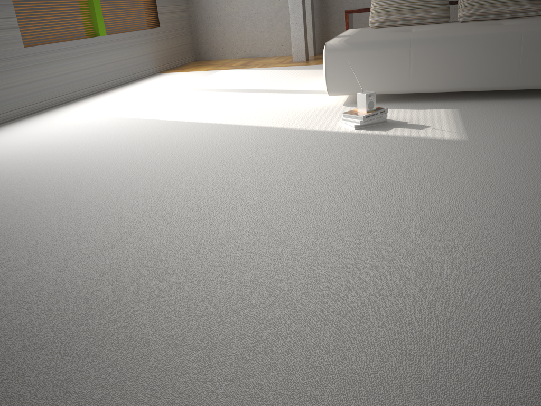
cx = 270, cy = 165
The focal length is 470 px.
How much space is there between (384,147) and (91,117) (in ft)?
9.56

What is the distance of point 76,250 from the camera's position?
1.89 metres

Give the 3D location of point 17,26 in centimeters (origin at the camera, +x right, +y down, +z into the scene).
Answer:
(-253, -139, 467)

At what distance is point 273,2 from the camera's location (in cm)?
771

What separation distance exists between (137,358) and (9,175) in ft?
7.03

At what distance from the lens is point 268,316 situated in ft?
4.51

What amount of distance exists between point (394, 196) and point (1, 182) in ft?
7.51

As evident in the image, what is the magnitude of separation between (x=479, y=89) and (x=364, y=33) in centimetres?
124

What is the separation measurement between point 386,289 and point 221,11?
7.33 metres

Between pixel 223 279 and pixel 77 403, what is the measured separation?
0.58 metres

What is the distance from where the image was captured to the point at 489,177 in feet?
7.24

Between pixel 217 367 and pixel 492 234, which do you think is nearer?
pixel 217 367

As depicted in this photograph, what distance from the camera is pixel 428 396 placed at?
3.46 feet

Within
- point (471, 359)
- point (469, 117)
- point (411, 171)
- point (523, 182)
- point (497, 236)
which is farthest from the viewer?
point (469, 117)

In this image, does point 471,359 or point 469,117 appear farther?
point 469,117

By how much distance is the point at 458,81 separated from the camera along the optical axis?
141 inches

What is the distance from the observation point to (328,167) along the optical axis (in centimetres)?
254

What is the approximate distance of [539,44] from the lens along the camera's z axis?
335 centimetres

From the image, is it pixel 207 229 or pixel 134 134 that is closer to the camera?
pixel 207 229

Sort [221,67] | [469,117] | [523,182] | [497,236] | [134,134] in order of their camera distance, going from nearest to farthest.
[497,236] → [523,182] → [469,117] → [134,134] → [221,67]

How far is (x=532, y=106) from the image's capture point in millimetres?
3344

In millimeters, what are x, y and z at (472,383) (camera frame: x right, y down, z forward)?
(467, 503, 1079)

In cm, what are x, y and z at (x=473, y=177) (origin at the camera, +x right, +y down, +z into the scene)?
(97, 6, 222)
